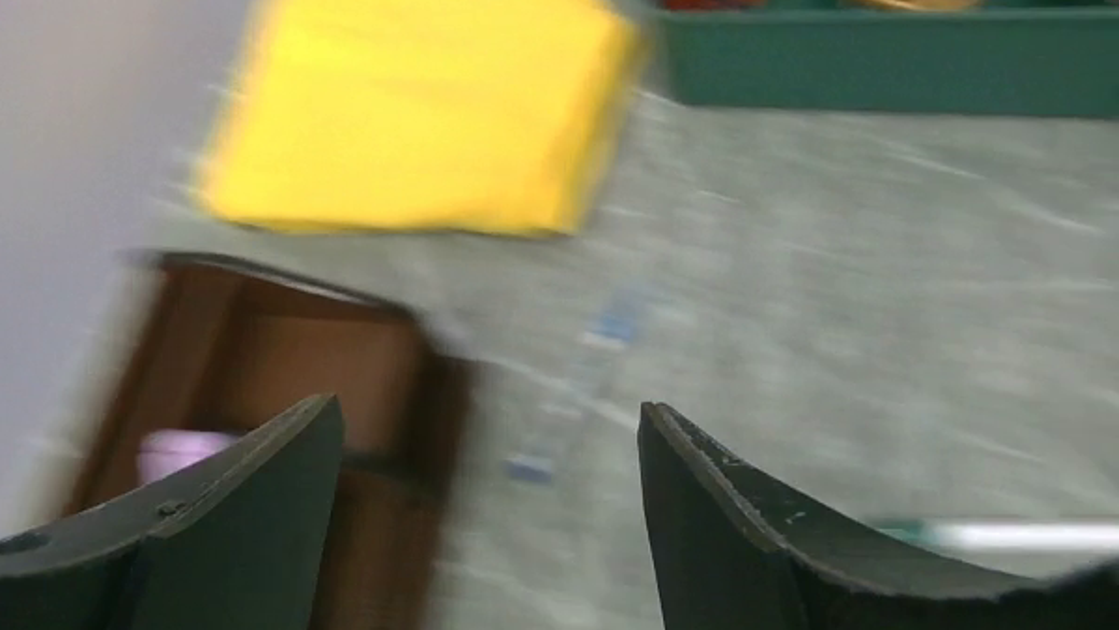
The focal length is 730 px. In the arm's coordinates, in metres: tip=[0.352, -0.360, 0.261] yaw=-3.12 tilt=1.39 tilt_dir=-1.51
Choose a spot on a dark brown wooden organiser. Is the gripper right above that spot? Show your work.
Dark brown wooden organiser: pixel (241, 341)
Going straight down, the gripper lands at: (625, 602)
Offset right in the image: about -0.175 m
Offset up in the image: about 0.114 m
Image right, in the arm's axes = (cos(yaw), sin(yaw)) = (cos(-3.12), sin(-3.12)) = (-1.000, -0.022)
Image up, in the arm's axes = (-sin(yaw), cos(yaw)) = (0.022, -1.000)
Move = offset right * image right + offset up * image up = -0.175 * (-1.000, -0.022) + 0.114 * (0.022, -1.000) = (0.178, -0.110) m
Target = tip + move = (0.352, -0.360) + (0.178, -0.110) = (0.530, -0.470) m
Length of the move = sqrt(0.178^2 + (-0.110)^2) = 0.209 m
Lined up (within 0.02 m)? 0.209 >= 0.02, so no
